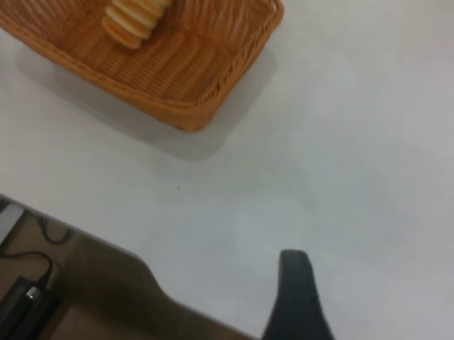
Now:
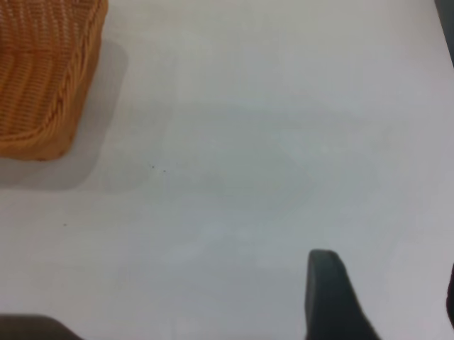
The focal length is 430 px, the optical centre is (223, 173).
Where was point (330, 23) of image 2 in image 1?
out of view
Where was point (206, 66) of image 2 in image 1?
[345, 96]
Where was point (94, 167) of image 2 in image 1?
[218, 150]
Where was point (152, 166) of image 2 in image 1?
[266, 167]
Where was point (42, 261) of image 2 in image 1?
[152, 210]
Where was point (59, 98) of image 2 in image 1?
[218, 84]
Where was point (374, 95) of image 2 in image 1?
out of view
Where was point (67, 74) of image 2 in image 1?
[230, 66]
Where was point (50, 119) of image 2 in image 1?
[205, 98]
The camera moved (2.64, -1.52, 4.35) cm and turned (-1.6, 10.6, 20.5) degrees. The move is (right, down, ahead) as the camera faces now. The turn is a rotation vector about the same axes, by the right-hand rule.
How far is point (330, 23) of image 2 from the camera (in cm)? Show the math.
In image 1: out of view, so can't triangulate
Depth ≈ 56.7 cm
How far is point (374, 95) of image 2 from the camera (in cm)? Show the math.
In image 1: out of view, so can't triangulate
Depth ≈ 51.9 cm
